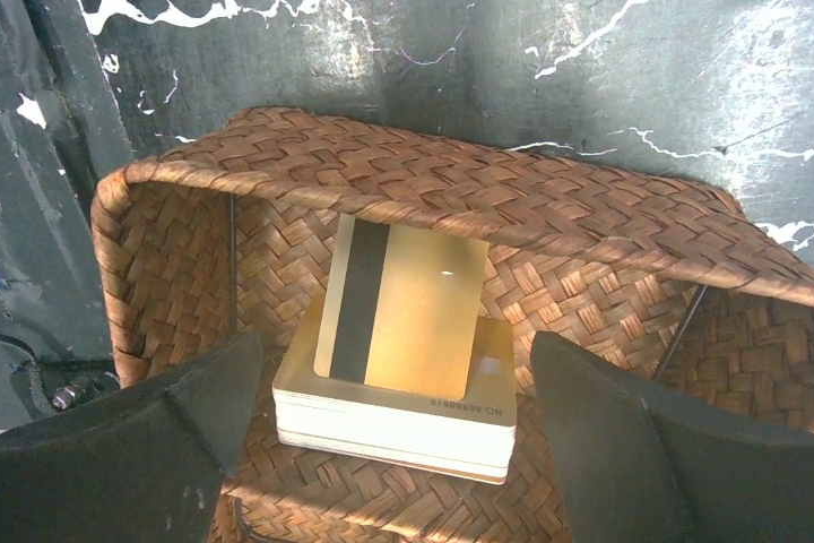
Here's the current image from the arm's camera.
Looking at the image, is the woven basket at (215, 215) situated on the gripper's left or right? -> Hmm, left.
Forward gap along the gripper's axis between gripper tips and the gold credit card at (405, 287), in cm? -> About 2.4 centimetres along the axis.
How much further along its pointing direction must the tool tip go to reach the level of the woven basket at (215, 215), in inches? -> 2.2 inches more.
